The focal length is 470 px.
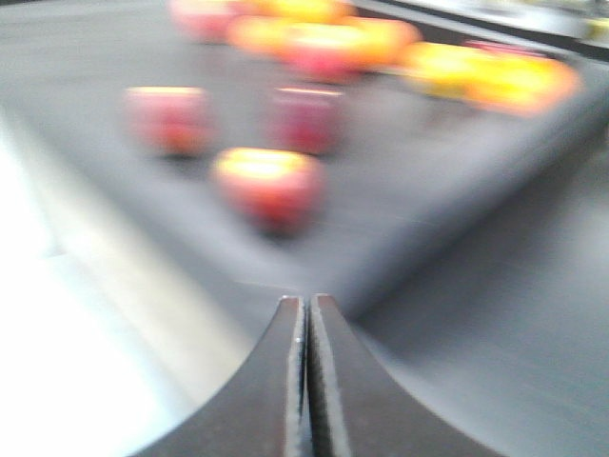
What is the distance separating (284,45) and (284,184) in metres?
0.488

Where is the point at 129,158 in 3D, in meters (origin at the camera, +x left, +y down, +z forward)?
(0.184, -0.058, 0.500)

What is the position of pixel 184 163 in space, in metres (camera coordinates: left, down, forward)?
(0.125, -0.053, 0.492)

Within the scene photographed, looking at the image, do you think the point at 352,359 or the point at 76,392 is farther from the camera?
the point at 76,392

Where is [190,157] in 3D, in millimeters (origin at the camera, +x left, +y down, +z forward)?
(120, -60, 502)

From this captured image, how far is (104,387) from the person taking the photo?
1.165 metres

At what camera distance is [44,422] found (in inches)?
43.29

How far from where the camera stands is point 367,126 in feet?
2.068

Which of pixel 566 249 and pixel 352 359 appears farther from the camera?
pixel 566 249

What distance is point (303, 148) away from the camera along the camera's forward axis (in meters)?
0.535

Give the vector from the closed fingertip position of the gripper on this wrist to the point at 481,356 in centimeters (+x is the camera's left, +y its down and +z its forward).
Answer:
(-14.1, 8.3, 25.4)

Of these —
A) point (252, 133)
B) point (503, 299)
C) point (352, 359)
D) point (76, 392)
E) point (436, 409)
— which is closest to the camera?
point (352, 359)

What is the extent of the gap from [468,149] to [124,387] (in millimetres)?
1014

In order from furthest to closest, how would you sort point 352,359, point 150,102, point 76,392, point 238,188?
1. point 76,392
2. point 150,102
3. point 238,188
4. point 352,359

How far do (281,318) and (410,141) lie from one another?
51.6 centimetres

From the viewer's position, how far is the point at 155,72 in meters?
0.748

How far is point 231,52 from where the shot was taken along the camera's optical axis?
0.853 m

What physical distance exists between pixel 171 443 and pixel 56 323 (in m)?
1.444

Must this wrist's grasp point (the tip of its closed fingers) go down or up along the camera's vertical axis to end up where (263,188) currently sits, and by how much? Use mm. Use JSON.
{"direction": "up", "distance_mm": 50}

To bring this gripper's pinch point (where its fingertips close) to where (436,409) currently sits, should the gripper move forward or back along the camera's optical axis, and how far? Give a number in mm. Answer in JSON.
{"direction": "forward", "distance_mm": 192}

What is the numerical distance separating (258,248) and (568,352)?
264 mm

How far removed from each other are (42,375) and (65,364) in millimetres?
56

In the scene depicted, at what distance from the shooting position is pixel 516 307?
428 millimetres

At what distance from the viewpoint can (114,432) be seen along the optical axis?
42.27 inches

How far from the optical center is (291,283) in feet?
1.147

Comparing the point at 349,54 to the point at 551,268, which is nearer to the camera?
the point at 551,268

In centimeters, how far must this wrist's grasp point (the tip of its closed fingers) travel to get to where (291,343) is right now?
3.0
